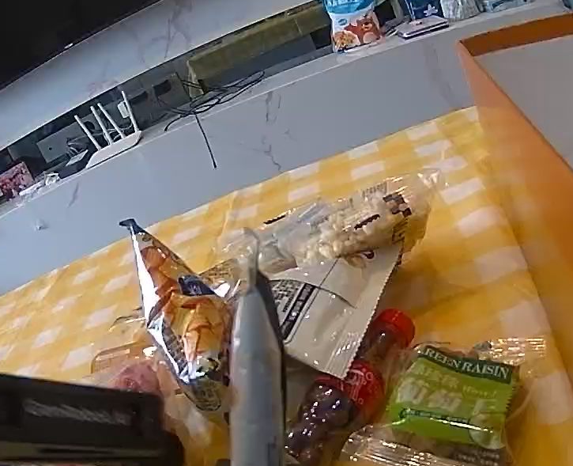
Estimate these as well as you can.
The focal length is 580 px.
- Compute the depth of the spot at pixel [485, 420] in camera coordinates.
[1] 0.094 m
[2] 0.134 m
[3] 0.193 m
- [3] 0.193 m
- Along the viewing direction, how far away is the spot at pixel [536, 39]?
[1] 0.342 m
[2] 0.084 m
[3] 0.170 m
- [1] 0.342 m
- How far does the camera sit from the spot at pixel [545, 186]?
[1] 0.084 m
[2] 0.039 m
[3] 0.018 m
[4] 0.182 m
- [4] 0.182 m
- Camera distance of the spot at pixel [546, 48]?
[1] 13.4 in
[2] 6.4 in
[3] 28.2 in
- [1] 13.4 in
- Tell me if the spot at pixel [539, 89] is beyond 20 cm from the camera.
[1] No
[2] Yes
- [2] Yes
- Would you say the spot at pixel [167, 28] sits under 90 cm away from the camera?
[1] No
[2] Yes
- [1] No
